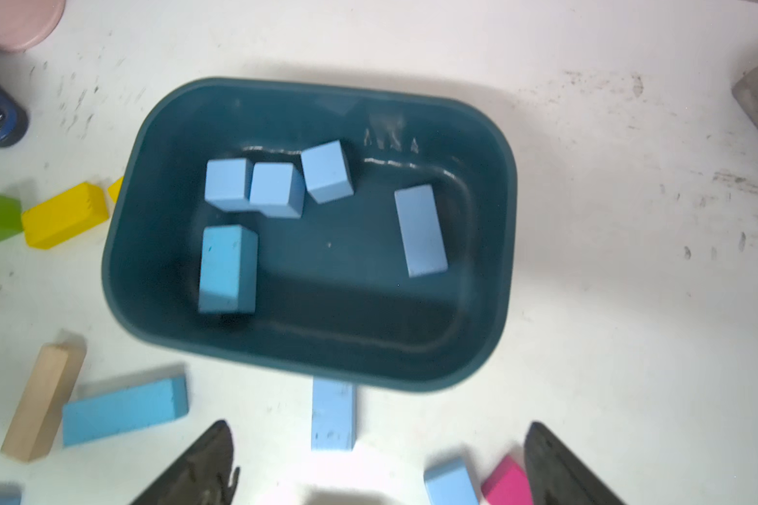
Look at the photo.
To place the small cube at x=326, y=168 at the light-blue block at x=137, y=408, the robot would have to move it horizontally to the left in the image.
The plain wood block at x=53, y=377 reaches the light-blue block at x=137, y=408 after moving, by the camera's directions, 7cm right, 2cm down and 1cm back.
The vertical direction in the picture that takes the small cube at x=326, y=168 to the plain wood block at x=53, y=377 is down.
